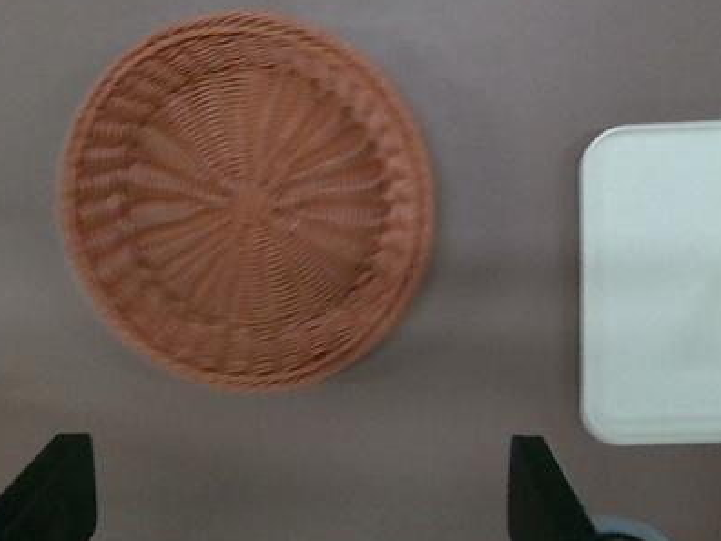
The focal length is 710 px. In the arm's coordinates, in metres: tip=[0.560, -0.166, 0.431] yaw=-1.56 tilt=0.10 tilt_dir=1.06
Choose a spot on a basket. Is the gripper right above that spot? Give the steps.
Basket: pixel (246, 201)
Spot straight below the gripper: (386, 225)
Error right in the image: about -0.116 m
Error up in the image: about 0.019 m
Image right, in the arm's axes = (cos(yaw), sin(yaw)) = (cos(-1.56), sin(-1.56)) = (0.011, -1.000)
Image up, in the arm's axes = (-sin(yaw), cos(yaw)) = (1.000, 0.011)
Move = error right * image right + error up * image up = -0.116 * (0.011, -1.000) + 0.019 * (1.000, 0.011) = (0.018, 0.116) m
New position = tip + move = (0.560, -0.166) + (0.018, 0.116) = (0.578, -0.050) m
Distance to move = sqrt(0.018^2 + 0.116^2) = 0.117 m
Lined up (within 0.02 m)? 0.117 >= 0.02, so no
